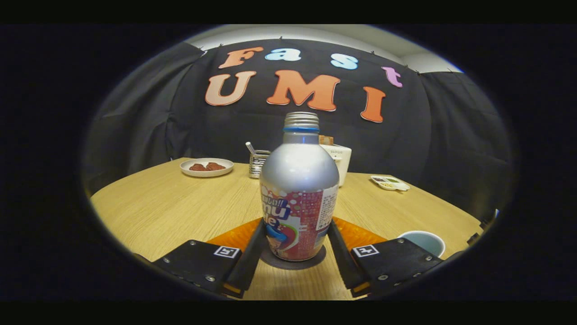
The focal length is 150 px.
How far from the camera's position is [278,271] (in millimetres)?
124

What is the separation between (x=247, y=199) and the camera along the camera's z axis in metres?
0.31

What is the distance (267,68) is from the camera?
559 mm

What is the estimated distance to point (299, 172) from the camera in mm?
95

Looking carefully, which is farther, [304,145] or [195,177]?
[195,177]

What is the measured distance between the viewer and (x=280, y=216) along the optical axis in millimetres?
104

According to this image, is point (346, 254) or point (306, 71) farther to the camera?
point (306, 71)

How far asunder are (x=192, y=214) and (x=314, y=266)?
222 millimetres

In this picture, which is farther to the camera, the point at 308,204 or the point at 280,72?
the point at 280,72

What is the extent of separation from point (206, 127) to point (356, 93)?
78.1cm

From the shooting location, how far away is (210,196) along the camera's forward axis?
0.945 ft

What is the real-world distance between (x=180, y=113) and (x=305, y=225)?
36.98 inches

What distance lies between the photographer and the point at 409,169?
0.67 m

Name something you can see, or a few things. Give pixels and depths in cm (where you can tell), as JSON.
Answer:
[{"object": "dark round coaster", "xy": [292, 263], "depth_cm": 13.5}, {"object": "cup", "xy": [423, 241]}, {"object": "table", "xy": [157, 203]}, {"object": "upright bottle", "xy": [298, 190], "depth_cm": 9.4}]

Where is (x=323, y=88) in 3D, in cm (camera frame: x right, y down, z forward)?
(14.7, -42.5, 58.2)

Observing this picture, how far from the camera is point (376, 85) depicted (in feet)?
1.80

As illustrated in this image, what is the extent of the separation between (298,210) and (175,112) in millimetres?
953

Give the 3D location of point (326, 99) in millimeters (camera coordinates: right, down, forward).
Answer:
(158, -363, 597)
